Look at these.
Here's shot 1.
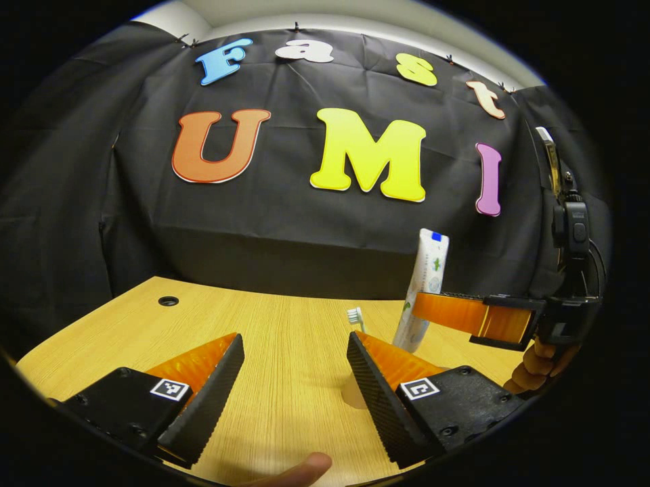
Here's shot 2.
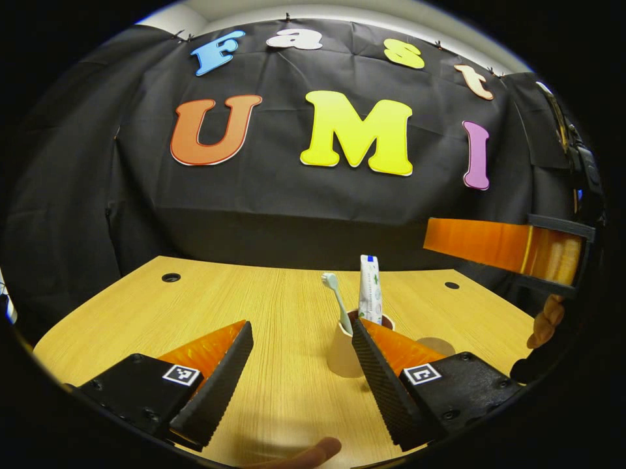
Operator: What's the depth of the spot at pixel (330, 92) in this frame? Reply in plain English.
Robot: That's 53 centimetres.
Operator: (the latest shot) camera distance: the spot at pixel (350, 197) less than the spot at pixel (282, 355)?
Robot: no
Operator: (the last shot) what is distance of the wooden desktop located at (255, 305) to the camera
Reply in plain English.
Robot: It's 40 centimetres away.
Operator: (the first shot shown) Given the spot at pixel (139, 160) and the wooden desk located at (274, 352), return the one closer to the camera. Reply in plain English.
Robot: The wooden desk located at (274, 352).
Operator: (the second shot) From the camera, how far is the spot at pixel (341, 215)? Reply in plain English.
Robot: Depth: 58 centimetres.
